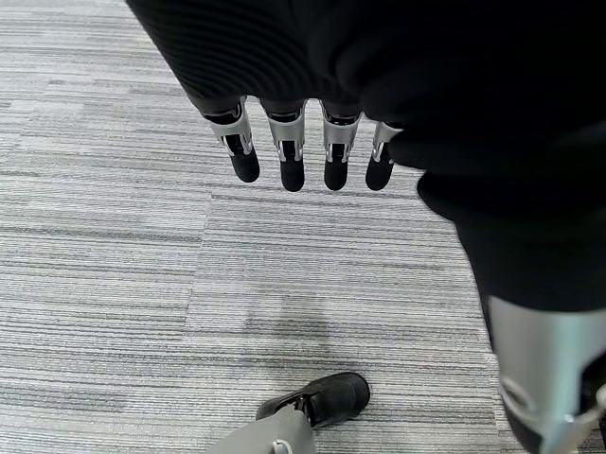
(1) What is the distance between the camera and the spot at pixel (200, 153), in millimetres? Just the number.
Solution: 658
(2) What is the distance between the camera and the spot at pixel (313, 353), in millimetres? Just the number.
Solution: 508
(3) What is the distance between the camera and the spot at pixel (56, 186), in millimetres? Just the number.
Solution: 608
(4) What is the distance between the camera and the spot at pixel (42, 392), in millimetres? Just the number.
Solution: 469
